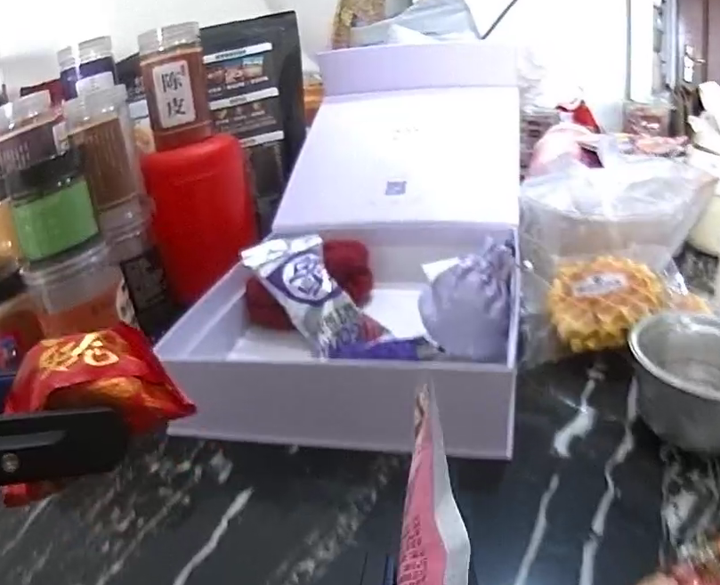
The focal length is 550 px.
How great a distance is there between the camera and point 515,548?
0.748ft

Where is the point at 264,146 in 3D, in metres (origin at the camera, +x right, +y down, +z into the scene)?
(-0.102, -0.159, 0.571)

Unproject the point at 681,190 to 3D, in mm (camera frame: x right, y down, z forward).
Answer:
(252, -96, 387)

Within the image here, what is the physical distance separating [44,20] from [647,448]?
70.9 cm

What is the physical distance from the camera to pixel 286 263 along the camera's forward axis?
0.41 metres

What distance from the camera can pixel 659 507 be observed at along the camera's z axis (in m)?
0.23

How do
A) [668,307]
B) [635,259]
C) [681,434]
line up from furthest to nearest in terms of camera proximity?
[635,259]
[668,307]
[681,434]

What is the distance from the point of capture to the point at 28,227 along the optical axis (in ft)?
1.21

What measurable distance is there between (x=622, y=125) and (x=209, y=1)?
0.81 metres

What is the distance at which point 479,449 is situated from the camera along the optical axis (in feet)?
0.94

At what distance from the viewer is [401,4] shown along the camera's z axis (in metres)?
1.23

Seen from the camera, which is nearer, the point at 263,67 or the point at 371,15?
the point at 263,67

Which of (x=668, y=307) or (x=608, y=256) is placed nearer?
(x=668, y=307)

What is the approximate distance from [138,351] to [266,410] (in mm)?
161

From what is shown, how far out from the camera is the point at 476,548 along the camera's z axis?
232 mm

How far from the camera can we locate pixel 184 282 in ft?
1.66

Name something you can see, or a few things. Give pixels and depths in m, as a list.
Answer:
- counter (118,572): 0.241 m
- box (341,394): 0.295 m
- red packet (92,371): 0.145 m
- pink sachet (430,554): 0.093 m

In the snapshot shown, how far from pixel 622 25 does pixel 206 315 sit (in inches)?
39.34
